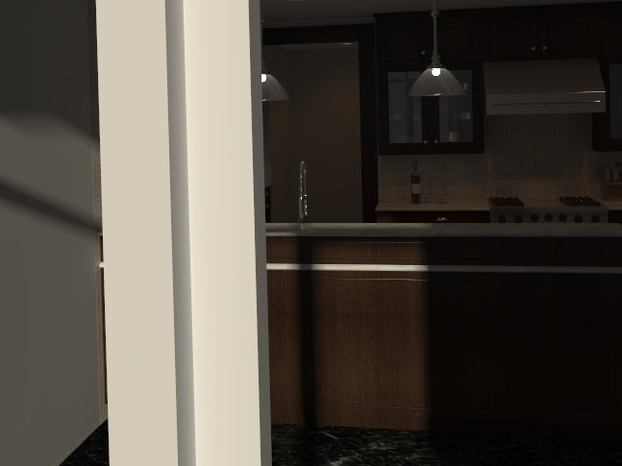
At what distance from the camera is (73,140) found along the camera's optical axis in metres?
4.41

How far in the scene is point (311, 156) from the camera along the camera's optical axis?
1147 cm

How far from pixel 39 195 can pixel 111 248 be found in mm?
3477

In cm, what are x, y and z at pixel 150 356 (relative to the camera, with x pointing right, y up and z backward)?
(-14, -11, -76)

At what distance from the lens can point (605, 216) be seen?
7019 mm

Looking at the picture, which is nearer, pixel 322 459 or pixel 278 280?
pixel 322 459

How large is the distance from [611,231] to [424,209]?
2852 mm

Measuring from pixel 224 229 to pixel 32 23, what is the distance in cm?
347

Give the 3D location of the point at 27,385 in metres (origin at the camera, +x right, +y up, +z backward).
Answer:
(-1.32, -0.71, -3.97)

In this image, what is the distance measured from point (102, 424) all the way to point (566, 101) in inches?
174

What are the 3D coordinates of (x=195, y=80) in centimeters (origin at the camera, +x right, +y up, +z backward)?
(-11, 14, -79)

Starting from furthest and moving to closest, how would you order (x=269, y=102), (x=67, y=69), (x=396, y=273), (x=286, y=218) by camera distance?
(x=286, y=218) > (x=269, y=102) > (x=396, y=273) > (x=67, y=69)

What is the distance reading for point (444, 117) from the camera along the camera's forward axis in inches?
292

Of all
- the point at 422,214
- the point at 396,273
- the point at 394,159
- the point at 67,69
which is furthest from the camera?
the point at 394,159

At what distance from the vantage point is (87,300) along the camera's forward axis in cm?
466

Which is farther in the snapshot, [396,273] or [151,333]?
[396,273]

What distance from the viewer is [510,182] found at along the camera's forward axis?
7.72 m

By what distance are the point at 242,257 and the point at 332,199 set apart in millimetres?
10728

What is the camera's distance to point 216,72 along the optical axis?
785mm

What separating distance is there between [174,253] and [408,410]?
411 centimetres

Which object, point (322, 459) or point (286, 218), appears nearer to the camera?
point (322, 459)

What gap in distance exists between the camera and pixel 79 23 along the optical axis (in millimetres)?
4443

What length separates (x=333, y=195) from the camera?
11.5 metres
